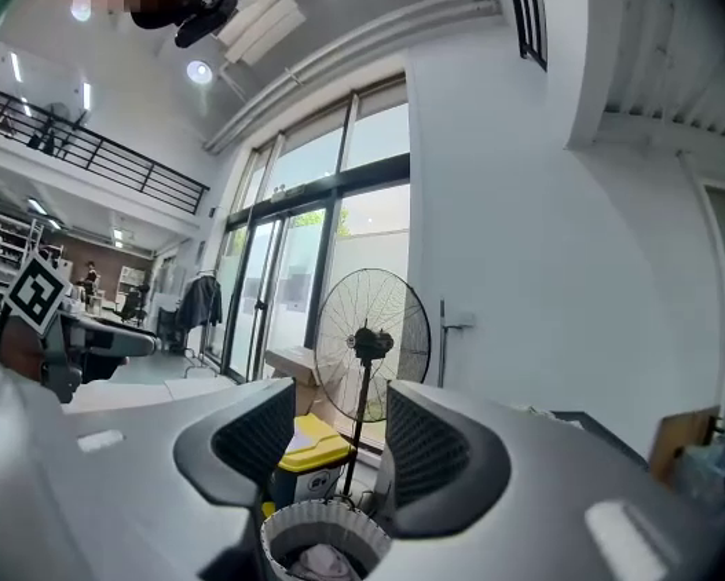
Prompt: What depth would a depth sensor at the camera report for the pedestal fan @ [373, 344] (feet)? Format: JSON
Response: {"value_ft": 3}

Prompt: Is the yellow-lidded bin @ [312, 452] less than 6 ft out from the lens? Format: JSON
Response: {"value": true}

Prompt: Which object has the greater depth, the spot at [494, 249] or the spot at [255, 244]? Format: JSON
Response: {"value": "spot at [255, 244]"}

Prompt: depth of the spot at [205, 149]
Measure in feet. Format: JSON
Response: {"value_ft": 12}

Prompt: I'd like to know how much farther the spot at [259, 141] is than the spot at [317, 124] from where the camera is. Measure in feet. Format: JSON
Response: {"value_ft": 2}

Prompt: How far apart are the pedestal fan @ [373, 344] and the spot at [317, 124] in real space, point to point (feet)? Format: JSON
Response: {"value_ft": 12}

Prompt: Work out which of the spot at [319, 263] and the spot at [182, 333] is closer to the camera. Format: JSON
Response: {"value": "spot at [319, 263]"}

